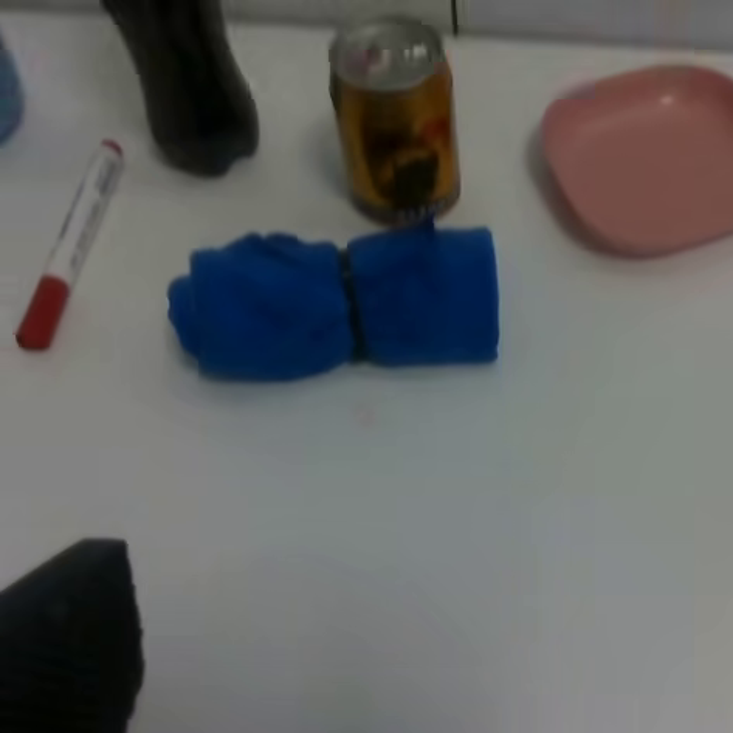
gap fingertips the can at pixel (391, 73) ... 40.8 cm
